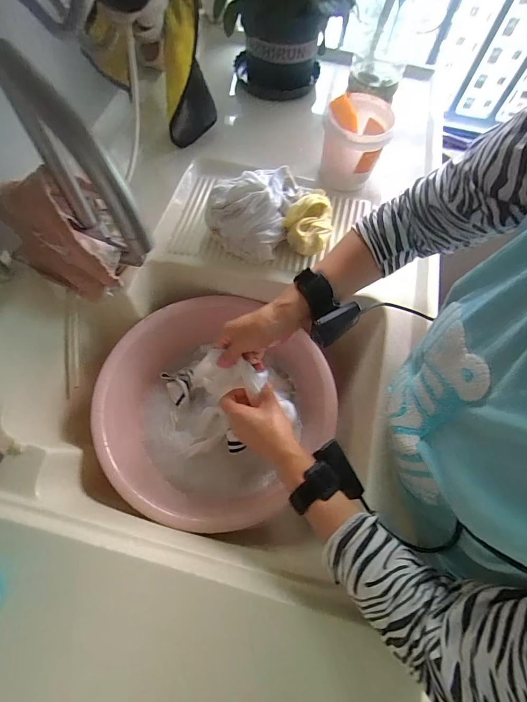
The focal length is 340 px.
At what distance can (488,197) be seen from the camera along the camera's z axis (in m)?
0.315

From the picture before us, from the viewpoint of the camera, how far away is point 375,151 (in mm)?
564

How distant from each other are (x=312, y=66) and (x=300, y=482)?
82.3 cm

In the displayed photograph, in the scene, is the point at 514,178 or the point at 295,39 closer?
the point at 514,178

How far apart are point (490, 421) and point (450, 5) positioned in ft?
3.773

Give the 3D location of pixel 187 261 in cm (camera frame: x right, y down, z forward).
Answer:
(-12.8, -15.3, 58.1)

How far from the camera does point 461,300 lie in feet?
1.044

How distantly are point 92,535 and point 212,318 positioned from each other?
37.6 centimetres

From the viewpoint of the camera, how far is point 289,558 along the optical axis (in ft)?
1.451

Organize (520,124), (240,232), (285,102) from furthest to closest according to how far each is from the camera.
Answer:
(285,102) → (240,232) → (520,124)

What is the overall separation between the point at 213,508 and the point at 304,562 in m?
0.146

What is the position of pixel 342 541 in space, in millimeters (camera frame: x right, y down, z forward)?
(77, 186, 334)

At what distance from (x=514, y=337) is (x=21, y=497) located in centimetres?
53.1

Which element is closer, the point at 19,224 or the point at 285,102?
the point at 19,224

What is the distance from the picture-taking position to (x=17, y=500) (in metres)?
0.409

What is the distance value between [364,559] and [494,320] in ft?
0.795

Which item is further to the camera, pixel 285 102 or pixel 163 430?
pixel 285 102

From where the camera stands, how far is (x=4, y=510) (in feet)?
1.292

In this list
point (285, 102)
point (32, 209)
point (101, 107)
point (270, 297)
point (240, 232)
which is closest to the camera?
point (32, 209)

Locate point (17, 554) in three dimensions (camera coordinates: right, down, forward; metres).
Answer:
(-0.284, 0.235, 0.395)

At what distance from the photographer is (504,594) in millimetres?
237

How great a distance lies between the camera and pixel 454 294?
333 millimetres

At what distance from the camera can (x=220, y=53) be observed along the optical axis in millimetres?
776
